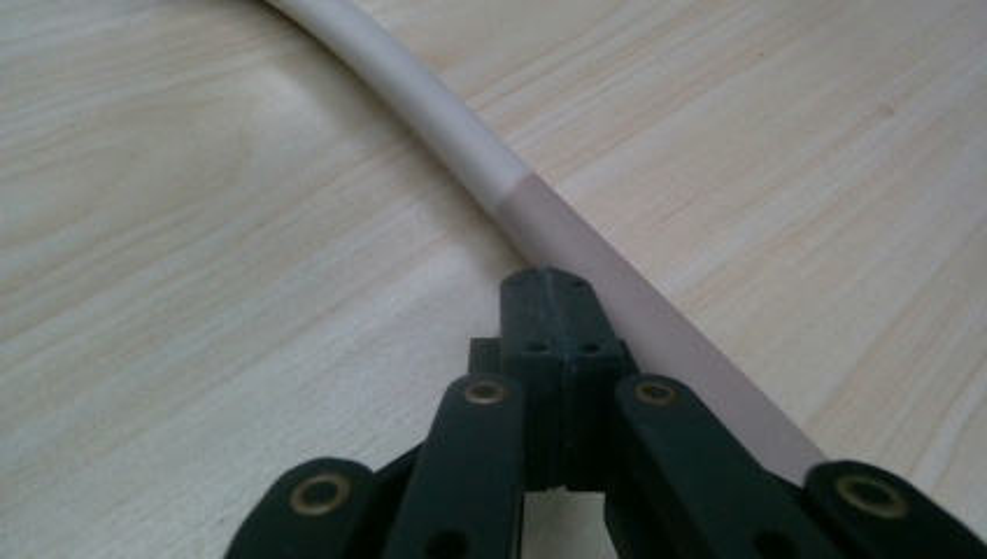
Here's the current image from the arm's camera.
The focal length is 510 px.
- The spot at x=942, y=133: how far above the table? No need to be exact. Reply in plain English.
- Measured up from the table, the spot at x=942, y=133 is at 0 mm.
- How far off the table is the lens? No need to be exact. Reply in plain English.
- The lens's height over the table is 109 mm.
